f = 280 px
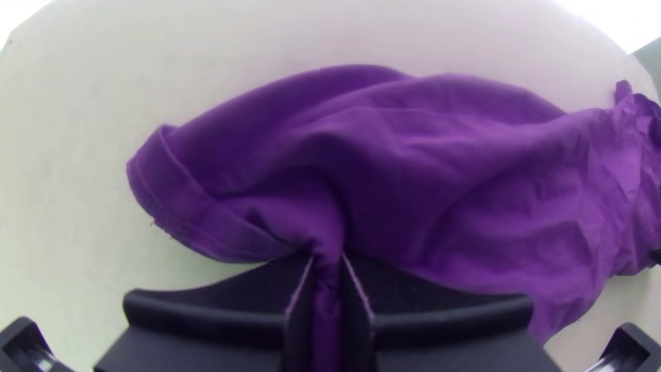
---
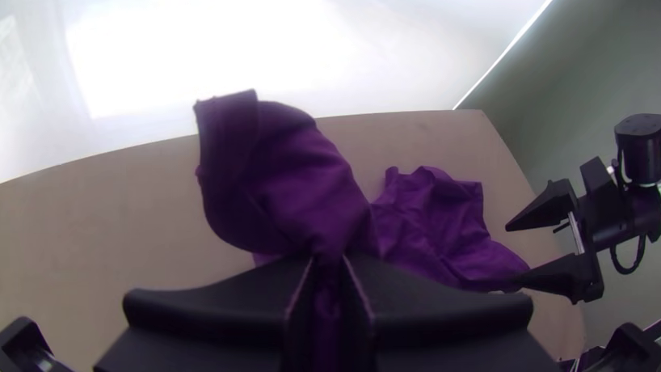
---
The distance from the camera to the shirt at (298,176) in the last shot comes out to 11 cm.
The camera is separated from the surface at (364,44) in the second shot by 60 cm.
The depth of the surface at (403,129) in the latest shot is 49 cm.
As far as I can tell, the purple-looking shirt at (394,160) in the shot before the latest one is 11 cm from the camera.
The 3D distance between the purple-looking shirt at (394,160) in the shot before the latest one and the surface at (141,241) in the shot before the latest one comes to 13 cm.
